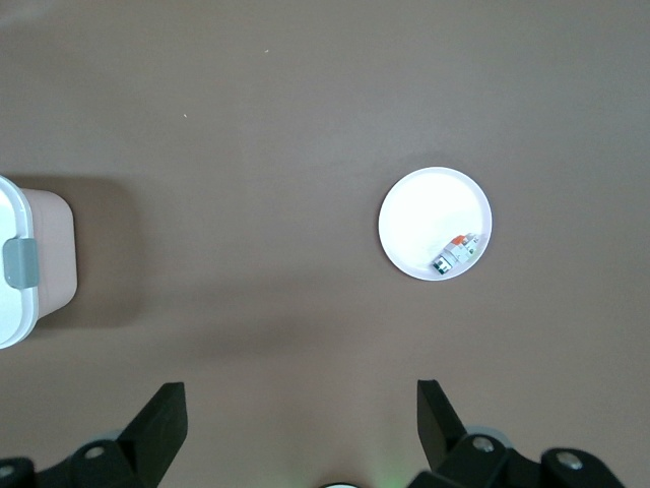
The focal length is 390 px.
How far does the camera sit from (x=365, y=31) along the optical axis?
621mm

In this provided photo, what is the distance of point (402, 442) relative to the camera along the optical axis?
2.300 feet

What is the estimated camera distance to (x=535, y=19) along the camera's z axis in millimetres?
619

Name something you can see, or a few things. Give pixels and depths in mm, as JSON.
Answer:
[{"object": "white plate", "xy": [416, 219], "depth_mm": 651}]

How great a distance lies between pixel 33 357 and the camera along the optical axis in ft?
2.24

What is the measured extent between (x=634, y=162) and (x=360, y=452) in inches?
26.90

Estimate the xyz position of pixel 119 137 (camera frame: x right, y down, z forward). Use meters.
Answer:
(-0.341, -0.177, 0.640)

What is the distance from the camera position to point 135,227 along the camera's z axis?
2.154 ft

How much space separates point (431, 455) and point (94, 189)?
688mm

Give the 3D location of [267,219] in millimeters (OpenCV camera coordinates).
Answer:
(-99, -44, 655)

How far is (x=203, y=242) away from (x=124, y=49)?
1.092 ft

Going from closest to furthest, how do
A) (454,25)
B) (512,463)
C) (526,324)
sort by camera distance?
(512,463), (454,25), (526,324)

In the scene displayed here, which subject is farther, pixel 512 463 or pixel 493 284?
pixel 493 284

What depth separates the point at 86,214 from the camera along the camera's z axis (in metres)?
0.65

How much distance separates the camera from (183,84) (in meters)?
0.63

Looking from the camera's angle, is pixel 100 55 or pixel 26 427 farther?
pixel 26 427

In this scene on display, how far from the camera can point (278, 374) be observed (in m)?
0.69

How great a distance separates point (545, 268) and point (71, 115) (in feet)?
2.72
